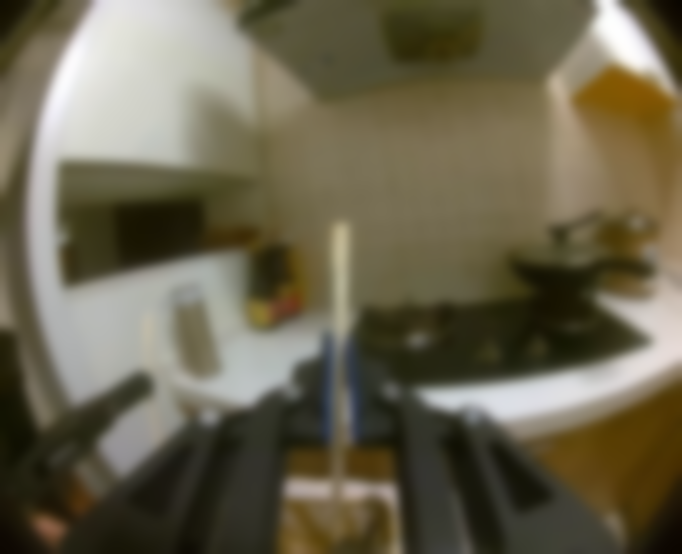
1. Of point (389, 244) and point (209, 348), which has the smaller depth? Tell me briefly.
Point (209, 348) is in front.
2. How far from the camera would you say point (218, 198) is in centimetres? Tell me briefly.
Approximately 100.8 cm.
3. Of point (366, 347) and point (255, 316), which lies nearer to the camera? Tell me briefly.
Point (366, 347), it seems.
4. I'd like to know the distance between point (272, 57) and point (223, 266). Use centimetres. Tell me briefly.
My estimate is 62.1 cm.
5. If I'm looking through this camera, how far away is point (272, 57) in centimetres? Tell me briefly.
It's roughly 50.4 cm from the lens.
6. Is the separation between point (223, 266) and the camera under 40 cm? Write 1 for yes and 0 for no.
0
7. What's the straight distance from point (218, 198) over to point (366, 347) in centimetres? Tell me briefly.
Around 88.0 cm, point to point.
